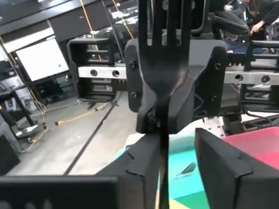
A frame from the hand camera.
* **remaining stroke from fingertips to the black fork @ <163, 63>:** 1.2 centimetres
